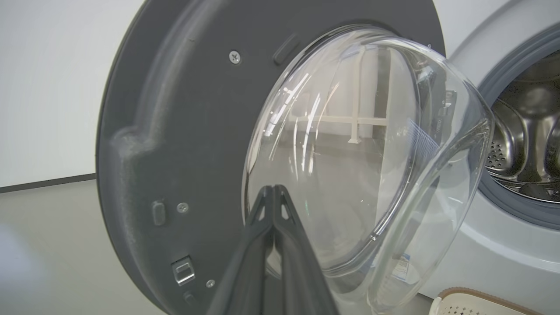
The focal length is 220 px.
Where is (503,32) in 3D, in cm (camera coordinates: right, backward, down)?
(31.2, -28.3, -16.9)

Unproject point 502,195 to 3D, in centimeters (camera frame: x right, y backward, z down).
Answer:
(38.7, -36.2, 7.3)

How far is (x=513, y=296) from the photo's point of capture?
385 mm

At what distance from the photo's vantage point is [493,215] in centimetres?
37.7

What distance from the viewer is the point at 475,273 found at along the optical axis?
16.58 inches

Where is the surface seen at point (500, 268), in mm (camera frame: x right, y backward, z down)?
(418, -388, 219)

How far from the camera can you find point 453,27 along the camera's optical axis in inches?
12.20

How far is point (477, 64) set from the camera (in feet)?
1.036

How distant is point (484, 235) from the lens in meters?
0.389

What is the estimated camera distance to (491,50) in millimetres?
301

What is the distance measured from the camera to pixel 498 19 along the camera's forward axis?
0.280m

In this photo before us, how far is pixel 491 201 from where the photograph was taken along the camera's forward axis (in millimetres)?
374
